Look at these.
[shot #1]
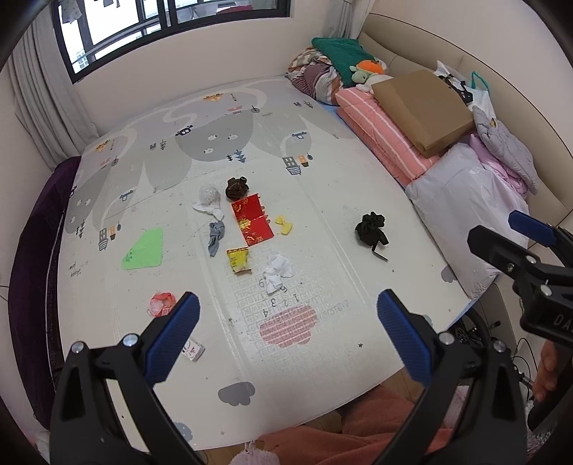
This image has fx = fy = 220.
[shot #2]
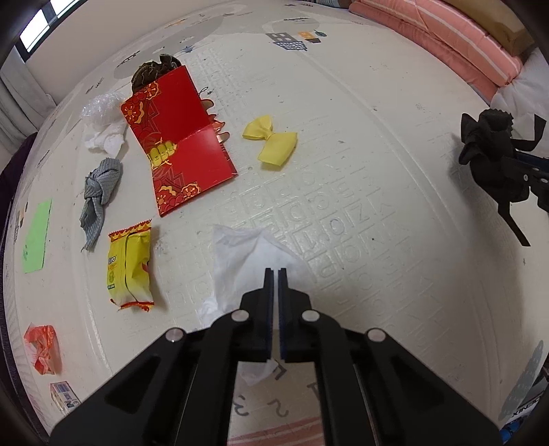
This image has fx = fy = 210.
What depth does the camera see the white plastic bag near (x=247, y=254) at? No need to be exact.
Approx. 16 centimetres

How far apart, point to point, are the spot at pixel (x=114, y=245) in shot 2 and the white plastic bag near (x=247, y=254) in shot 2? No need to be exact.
Approx. 13 centimetres

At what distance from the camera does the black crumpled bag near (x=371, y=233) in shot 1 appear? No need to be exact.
Approx. 65 centimetres

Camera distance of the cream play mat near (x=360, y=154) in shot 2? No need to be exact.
Approx. 19 centimetres

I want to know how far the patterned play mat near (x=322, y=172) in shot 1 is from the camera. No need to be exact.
Approx. 82 centimetres

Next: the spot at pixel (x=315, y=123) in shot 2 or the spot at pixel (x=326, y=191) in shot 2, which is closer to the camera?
The spot at pixel (x=326, y=191) in shot 2

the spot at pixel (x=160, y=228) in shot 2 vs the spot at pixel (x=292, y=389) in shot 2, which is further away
The spot at pixel (x=160, y=228) in shot 2

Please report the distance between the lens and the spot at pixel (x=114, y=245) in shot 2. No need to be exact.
Approx. 16 centimetres

